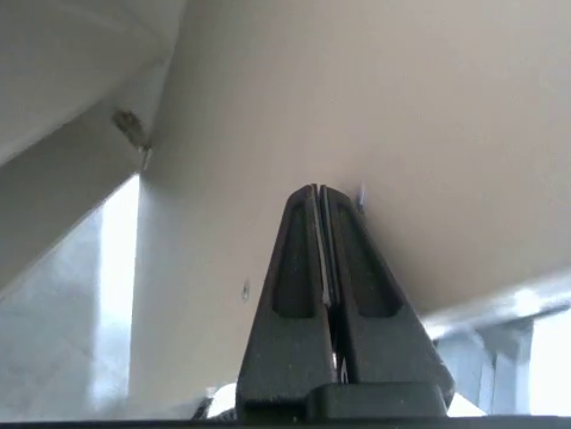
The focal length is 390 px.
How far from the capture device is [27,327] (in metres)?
0.64

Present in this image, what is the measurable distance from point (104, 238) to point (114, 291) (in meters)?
0.11

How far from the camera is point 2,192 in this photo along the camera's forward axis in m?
0.56

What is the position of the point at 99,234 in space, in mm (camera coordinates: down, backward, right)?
(38, -761, -363)

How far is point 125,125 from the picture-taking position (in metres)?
0.65

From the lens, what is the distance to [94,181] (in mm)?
643

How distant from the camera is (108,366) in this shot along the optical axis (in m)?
0.67

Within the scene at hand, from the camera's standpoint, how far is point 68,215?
23.62 inches

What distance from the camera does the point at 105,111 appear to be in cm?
63.7

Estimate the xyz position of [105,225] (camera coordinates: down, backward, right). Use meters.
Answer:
(0.023, -0.774, -0.357)

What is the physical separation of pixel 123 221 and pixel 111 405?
1.118 ft

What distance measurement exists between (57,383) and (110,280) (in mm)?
188

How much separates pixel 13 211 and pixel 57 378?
10.99 inches

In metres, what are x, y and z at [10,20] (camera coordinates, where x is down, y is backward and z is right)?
(-0.178, -0.361, -0.254)

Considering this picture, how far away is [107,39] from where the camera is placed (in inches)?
17.17

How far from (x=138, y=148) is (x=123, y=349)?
363 millimetres

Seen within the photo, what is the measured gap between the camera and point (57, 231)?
0.58 meters

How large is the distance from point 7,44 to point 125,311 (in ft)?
1.65
